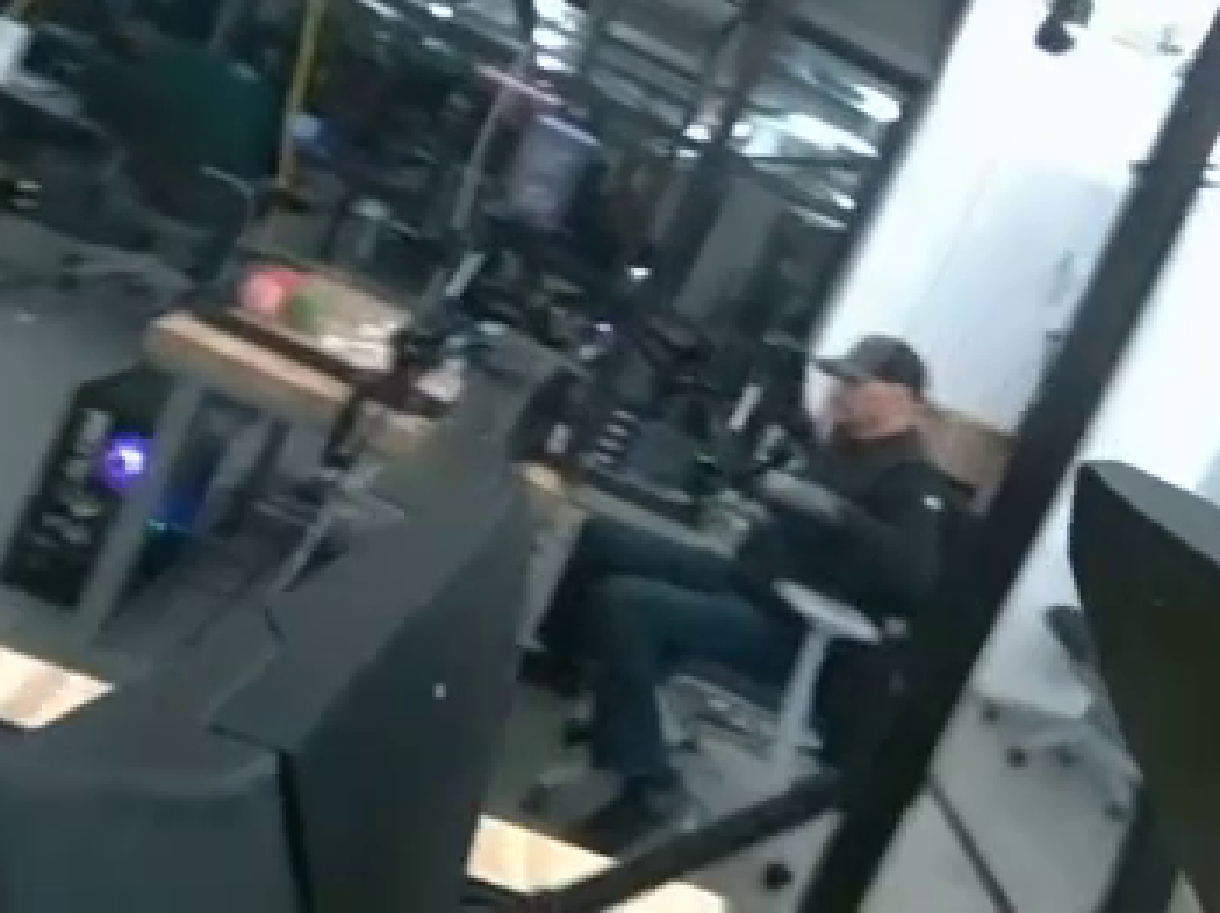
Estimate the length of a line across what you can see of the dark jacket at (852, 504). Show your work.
Physical size ≈ 34.7 cm
Edge pixels: (829, 595), (868, 443)
Apparent size = √((868 - 829)² + (595 - 443)²) = 157 px
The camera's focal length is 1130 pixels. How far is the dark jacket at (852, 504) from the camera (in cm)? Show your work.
Distance from the camera = focal length × physical size / apparent size = 1130 × 34.7 / 157 = 249.8 cm
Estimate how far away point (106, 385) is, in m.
2.549
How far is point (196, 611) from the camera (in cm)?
243.7
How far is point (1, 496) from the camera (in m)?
2.877
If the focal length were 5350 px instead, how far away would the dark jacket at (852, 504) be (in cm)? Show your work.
Distance from the camera = focal length × physical size / apparent size = 5350 × 34.7 / 157 = 1182.5 cm
